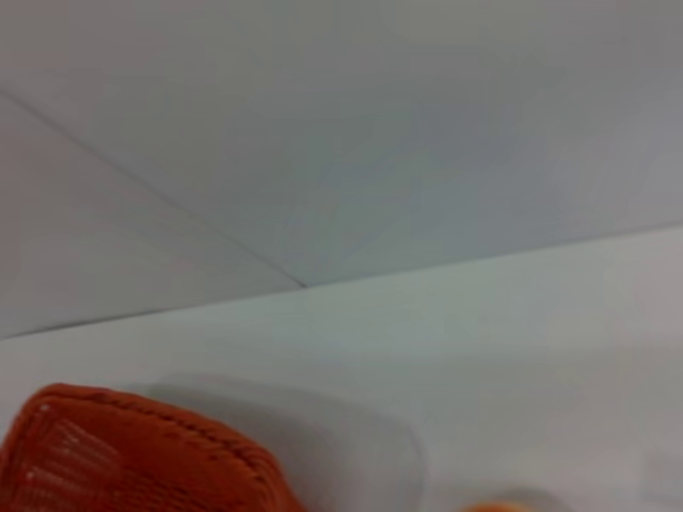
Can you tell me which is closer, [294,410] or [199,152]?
[199,152]

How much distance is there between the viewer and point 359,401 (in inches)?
15.15

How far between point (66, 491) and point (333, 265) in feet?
0.862

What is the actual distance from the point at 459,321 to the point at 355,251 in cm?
7.4

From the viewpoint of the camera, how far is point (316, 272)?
0.423 metres

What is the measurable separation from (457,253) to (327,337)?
106mm

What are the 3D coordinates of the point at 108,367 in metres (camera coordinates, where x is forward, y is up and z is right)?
(0.562, -0.095, -0.207)

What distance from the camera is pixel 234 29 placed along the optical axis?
0.789 feet

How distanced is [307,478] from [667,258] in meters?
0.231

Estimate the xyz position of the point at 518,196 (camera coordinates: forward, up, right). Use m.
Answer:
(0.314, 0.030, 0.082)

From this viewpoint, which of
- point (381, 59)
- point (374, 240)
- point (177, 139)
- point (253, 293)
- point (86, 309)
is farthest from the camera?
point (86, 309)

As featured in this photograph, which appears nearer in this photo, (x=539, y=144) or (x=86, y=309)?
(x=539, y=144)

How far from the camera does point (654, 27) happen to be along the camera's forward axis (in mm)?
216

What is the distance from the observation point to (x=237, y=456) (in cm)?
33.2

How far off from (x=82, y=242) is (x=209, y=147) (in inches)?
7.15

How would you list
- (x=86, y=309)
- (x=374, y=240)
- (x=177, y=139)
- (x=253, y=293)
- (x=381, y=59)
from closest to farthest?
(x=381, y=59) → (x=177, y=139) → (x=374, y=240) → (x=253, y=293) → (x=86, y=309)

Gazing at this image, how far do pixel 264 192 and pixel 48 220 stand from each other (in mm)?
173

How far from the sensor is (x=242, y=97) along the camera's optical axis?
0.902ft

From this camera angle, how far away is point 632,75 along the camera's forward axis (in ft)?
0.776

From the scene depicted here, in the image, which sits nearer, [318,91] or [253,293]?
[318,91]

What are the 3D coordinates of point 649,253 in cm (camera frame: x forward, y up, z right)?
(32.4, 0.2, 14.9)

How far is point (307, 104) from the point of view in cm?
27.2

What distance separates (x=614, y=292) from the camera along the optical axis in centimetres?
32.5
